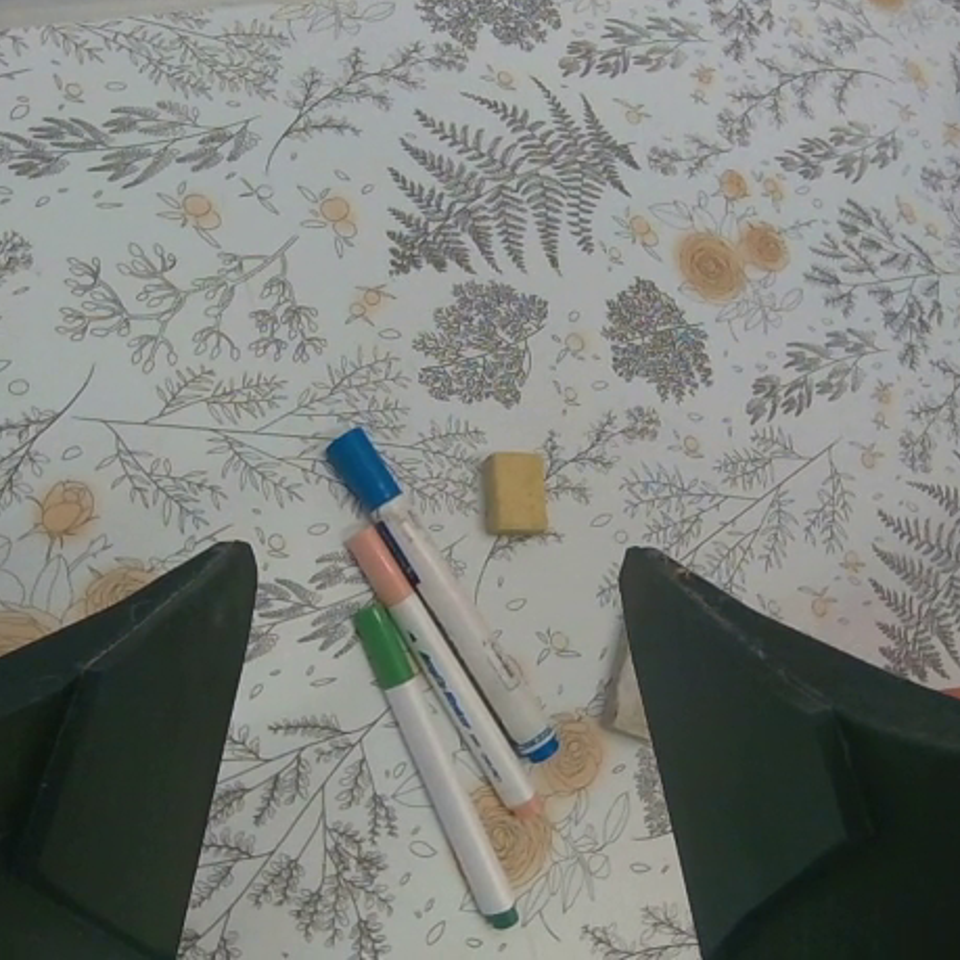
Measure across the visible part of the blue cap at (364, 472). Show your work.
True size ≈ 2.9 cm
Edge pixels: (341, 438), (384, 502)
Size in pixels = √((384 − 341)² + (502 − 438)²) = 77 px
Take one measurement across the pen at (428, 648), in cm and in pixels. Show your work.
True size ≈ 12.3 cm
Edge pixels: (357, 533), (531, 814)
Size in pixels = √((531 − 357)² + (814 − 533)²) = 331 px
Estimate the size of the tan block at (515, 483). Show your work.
True size ≈ 3.3 cm
Edge pixels: (515, 452), (515, 534)
Size in pixels = 534 − 452 = 82 px
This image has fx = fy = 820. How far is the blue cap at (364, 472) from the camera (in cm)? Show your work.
Distance = focal length × true size / size in pixels = 820 × 2.9 / 77 = 30.9 cm
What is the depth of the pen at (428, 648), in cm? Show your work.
Distance = focal length × true size / size in pixels = 820 × 12.3 / 331 = 30.5 cm
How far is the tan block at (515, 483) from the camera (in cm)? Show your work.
Distance = focal length × true size / size in pixels = 820 × 3.3 / 82 = 33.0 cm
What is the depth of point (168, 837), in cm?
10.6
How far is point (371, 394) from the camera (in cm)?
33.5
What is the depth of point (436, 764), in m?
0.30
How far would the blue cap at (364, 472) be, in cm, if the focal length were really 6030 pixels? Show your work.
Distance = focal length × true size / size in pixels = 6030 × 2.9 / 77 = 227.1 cm
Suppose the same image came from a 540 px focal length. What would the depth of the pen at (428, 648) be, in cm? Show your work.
Distance = focal length × true size / size in pixels = 540 × 12.3 / 331 = 20.1 cm
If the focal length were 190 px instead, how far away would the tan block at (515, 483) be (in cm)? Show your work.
Distance = focal length × true size / size in pixels = 190 × 3.3 / 82 = 7.6 cm
